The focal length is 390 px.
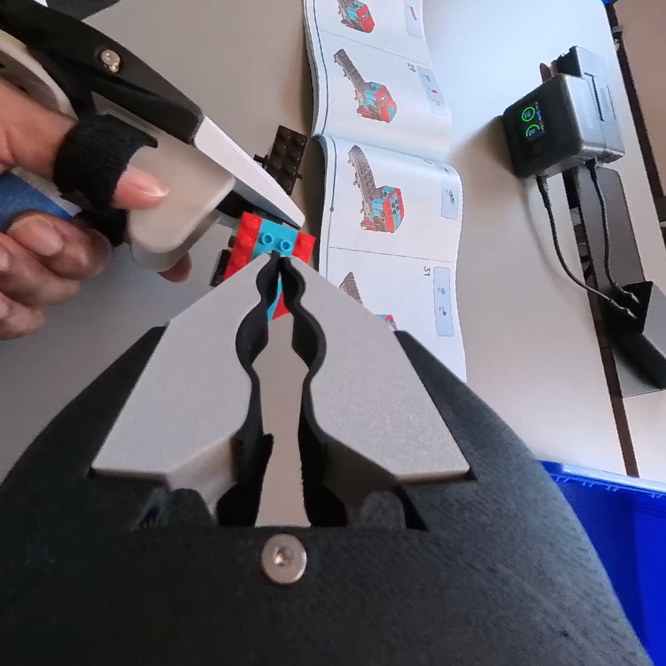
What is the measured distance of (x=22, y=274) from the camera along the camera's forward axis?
129mm

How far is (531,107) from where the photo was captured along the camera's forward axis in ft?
1.208

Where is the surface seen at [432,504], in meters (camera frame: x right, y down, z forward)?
(0.015, 0.026, 0.067)

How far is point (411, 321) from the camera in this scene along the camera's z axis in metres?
0.307

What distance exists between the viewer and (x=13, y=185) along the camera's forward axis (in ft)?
0.420

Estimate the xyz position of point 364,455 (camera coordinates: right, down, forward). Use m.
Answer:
(0.005, 0.021, 0.071)

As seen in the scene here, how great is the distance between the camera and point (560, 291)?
408 mm

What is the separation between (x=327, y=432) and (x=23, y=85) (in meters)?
0.165

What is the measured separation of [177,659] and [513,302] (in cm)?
37.6

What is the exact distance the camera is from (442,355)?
1.052 ft

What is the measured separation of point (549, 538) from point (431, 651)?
0.027 meters

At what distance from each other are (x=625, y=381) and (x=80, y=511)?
0.503m

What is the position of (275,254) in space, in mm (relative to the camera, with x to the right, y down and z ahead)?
(-21, -28, 131)

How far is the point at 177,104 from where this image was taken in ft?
0.439

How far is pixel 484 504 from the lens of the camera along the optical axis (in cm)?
6.8

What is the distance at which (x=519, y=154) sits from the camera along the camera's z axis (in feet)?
1.268
